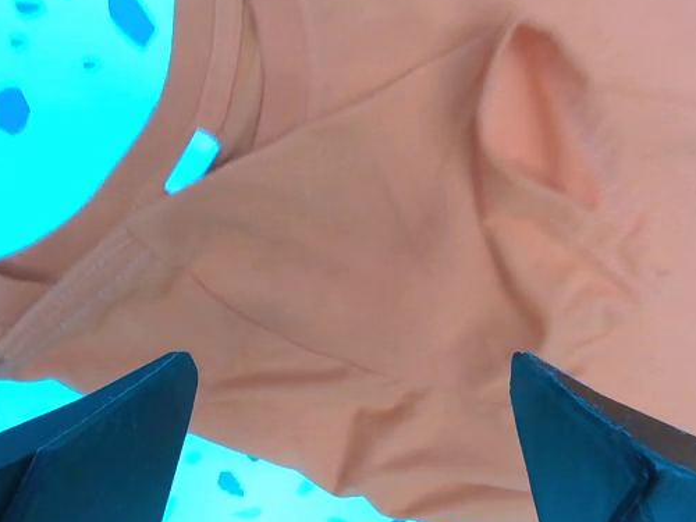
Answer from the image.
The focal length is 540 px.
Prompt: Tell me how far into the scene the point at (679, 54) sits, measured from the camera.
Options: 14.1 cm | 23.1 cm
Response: 23.1 cm

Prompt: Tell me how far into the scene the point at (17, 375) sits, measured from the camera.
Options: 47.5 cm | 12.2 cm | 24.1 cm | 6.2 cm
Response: 24.1 cm

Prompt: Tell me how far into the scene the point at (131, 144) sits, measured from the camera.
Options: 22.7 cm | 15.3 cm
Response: 22.7 cm

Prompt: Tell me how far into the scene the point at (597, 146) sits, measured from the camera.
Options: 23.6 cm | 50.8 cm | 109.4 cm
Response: 23.6 cm

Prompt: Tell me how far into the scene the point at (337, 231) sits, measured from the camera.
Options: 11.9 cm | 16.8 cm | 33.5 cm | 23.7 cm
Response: 23.7 cm

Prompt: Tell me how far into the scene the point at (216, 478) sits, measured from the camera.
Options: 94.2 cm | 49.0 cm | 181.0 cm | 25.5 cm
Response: 25.5 cm

